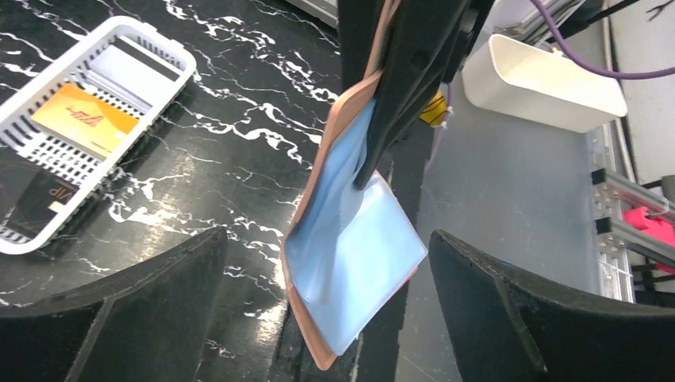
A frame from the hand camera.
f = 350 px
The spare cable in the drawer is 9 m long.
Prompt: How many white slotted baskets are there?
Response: One

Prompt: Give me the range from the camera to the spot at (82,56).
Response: 36.6 centimetres

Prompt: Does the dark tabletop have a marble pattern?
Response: Yes, it has white marble-like veins.

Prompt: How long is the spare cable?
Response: 9 m

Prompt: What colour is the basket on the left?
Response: The basket is white.

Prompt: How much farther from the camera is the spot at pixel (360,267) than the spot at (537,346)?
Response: 13.3 centimetres

